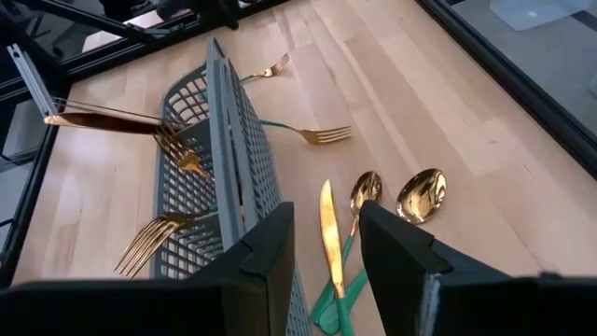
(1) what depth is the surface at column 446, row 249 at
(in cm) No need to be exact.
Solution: 7 centimeters.
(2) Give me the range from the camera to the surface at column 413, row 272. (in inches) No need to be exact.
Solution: 3 inches.
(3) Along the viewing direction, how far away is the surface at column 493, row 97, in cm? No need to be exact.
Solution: 39 centimeters.
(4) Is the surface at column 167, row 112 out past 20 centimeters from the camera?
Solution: Yes.
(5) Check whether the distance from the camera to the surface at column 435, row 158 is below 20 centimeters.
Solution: No.
